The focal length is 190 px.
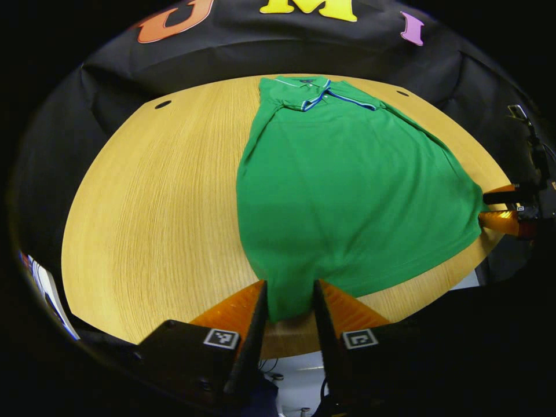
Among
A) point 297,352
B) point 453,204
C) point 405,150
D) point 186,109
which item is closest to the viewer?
point 297,352

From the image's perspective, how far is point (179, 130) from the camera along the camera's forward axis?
26.7 centimetres

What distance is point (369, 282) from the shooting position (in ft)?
0.416

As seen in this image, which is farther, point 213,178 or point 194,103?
point 194,103

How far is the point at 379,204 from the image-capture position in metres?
0.165

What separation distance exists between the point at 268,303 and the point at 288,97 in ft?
1.237

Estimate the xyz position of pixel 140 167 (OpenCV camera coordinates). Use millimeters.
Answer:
(-212, -72, 219)

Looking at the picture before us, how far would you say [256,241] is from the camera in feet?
0.491

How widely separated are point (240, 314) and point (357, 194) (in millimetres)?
157

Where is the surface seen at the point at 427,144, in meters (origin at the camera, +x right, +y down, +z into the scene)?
(0.254, -0.130, 0.226)

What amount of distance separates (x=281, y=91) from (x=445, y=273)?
0.451 metres

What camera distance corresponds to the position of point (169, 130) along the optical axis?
272 mm

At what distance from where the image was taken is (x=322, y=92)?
31.3cm

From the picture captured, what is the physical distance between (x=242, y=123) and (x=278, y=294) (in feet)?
0.883

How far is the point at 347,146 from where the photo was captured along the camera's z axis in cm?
21.5

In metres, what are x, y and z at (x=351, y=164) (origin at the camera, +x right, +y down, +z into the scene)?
(0.084, -0.058, 0.196)

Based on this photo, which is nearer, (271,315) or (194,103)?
(271,315)

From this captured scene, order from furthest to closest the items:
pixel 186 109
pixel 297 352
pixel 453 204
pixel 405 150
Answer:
pixel 186 109, pixel 405 150, pixel 453 204, pixel 297 352

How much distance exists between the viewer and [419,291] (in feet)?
0.375

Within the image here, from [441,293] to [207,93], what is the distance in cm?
62.1

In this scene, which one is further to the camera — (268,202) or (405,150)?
(405,150)

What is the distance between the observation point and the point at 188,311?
0.118 m

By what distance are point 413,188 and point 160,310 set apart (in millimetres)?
300
